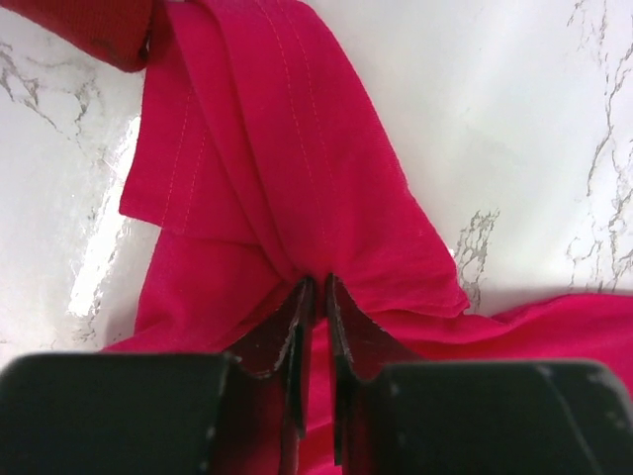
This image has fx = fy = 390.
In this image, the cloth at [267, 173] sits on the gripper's left.
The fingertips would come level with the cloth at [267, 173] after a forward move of 2.1 cm.
